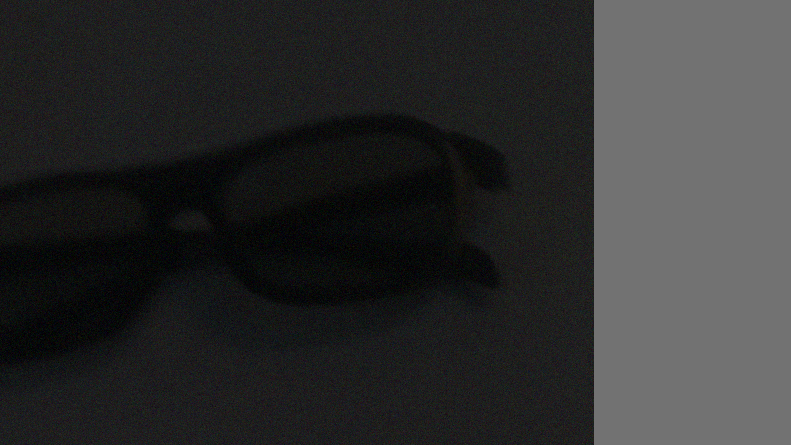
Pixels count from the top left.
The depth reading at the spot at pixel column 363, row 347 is 33 centimetres.
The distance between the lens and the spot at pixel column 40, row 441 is 34 centimetres.
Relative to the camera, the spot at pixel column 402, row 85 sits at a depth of 39 centimetres.
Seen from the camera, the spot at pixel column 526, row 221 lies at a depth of 35 centimetres.
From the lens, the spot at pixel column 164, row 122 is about 41 centimetres away.
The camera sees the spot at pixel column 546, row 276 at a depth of 33 centimetres.
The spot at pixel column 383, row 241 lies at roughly 34 centimetres from the camera.
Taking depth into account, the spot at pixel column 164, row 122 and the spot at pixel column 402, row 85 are 7 centimetres apart.
